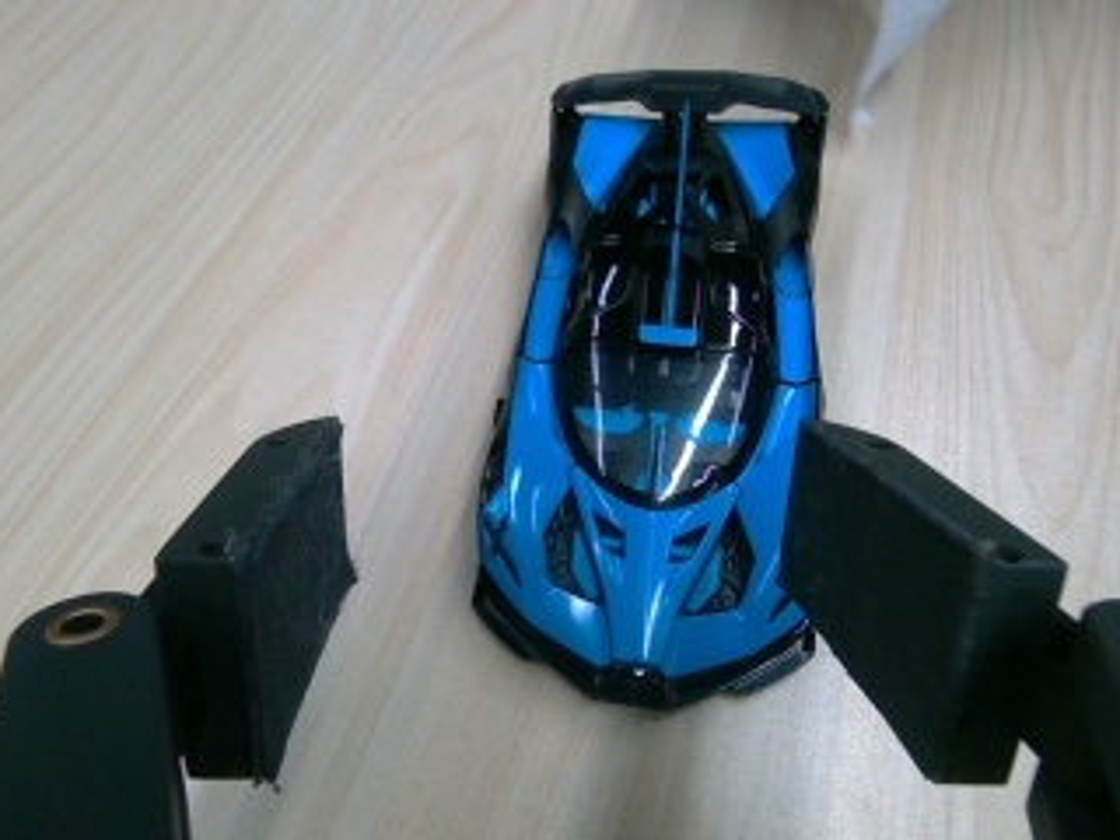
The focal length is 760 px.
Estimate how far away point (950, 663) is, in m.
0.071
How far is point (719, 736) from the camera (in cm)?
14.3
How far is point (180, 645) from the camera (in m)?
0.070
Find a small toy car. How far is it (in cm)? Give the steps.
Pixel: (663, 400)
Endpoints: (511, 384), (819, 393)
Size in pixels = sqrt((819 - 511)**2 + (393 - 384)**2) = 308 px
Real size ~ 6.3 cm
Distance from the camera = focal length * real size / size in pixels = 760 * 6.3 / 308 = 15.5 cm
